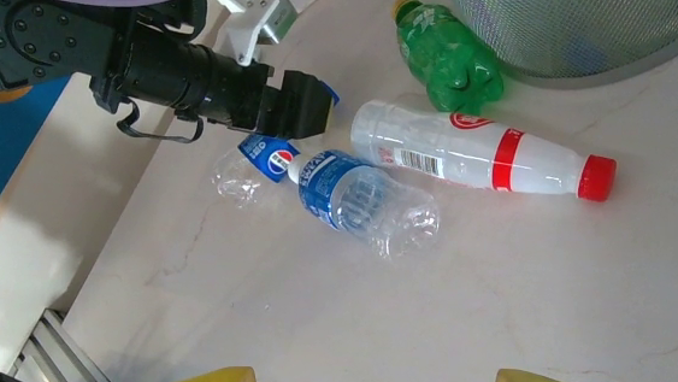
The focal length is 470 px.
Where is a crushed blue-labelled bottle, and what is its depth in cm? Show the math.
Position in the image: (393, 216)
Endpoints: (347, 231), (378, 169)
Size in pixels = sqrt((378 - 347)**2 + (231 - 169)**2) = 69 px
Real size ~ 5.7 cm
Distance = focal length * real size / size in pixels = 470 * 5.7 / 69 = 38.8 cm
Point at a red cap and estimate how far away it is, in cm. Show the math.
Position in the image: (600, 170)
Endpoints: (591, 200), (602, 157)
Size in pixels = sqrt((602 - 591)**2 + (200 - 157)**2) = 44 px
Real size ~ 2.9 cm
Distance = focal length * real size / size in pixels = 470 * 2.9 / 44 = 31.0 cm
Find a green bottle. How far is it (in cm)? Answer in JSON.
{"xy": [458, 70], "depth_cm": 37.9}
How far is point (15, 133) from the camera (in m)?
0.62
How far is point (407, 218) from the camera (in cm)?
35.6
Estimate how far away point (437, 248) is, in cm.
38.3
